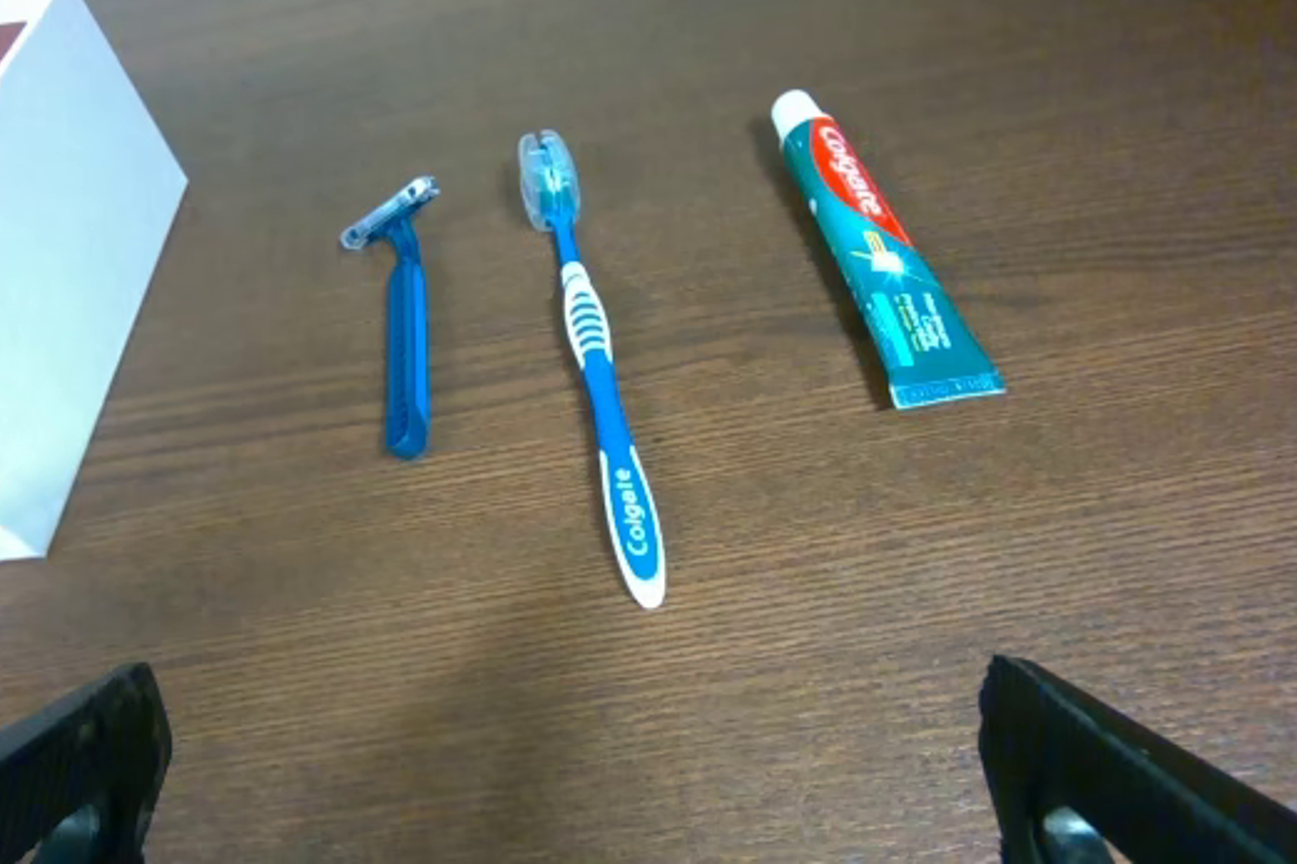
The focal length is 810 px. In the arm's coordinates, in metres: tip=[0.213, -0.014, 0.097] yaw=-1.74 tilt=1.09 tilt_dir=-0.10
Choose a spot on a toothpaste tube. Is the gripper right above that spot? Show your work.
Toothpaste tube: pixel (934, 357)
Going straight down, the gripper lands: below the picture
Gap right in the picture: about 0.102 m
Gap up in the picture: about 0.134 m
Picture right, in the arm's axes = (cos(yaw), sin(yaw)) = (cos(-1.74), sin(-1.74)) = (-0.168, -0.986)
Picture up, in the arm's axes = (-sin(yaw), cos(yaw)) = (0.986, -0.168)
Move = gap right * picture right + gap up * picture up = 0.102 * (-0.168, -0.986) + 0.134 * (0.986, -0.168) = (0.115, -0.123) m
Goal = tip + move = (0.213, -0.014) + (0.115, -0.123) = (0.328, -0.137) m
Length of the move = sqrt(0.115^2 + (-0.123)^2) = 0.168 m
Lined up (within 0.02 m)? 0.168 >= 0.02, so no
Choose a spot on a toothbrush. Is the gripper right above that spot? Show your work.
Toothbrush: pixel (551, 192)
Going straight down, the gripper lands: below the picture
Gap right in the picture: about -0.015 m
Gap up in the picture: about 0.221 m
Picture right, in the arm's axes = (cos(yaw), sin(yaw)) = (cos(-1.74), sin(-1.74)) = (-0.168, -0.986)
Picture up, in the arm's axes = (-sin(yaw), cos(yaw)) = (0.986, -0.168)
Move = gap right * picture right + gap up * picture up = -0.015 * (-0.168, -0.986) + 0.221 * (0.986, -0.168) = (0.220, -0.022) m
Goal = tip + move = (0.213, -0.014) + (0.220, -0.022) = (0.433, -0.036) m
Length of the move = sqrt(0.220^2 + (-0.022)^2) = 0.221 m
Lined up (within 0.02 m)? 0.221 >= 0.02, so no
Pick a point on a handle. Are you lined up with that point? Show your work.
Handle: pixel (628, 501)
Going straight down, the gripper lands: below the picture
Gap right in the picture: about 0.007 m
Gap up in the picture: about 0.090 m
Picture right, in the arm's axes = (cos(yaw), sin(yaw)) = (cos(-1.74), sin(-1.74)) = (-0.168, -0.986)
Picture up, in the arm's axes = (-sin(yaw), cos(yaw)) = (0.986, -0.168)
Move = gap right * picture right + gap up * picture up = 0.007 * (-0.168, -0.986) + 0.090 * (0.986, -0.168) = (0.088, -0.022) m
Goal = tip + move = (0.213, -0.014) + (0.088, -0.022) = (0.301, -0.036) m
Length of the move = sqrt(0.088^2 + (-0.022)^2) = 0.091 m
Lined up (within 0.02 m)? 0.091 >= 0.02, so no
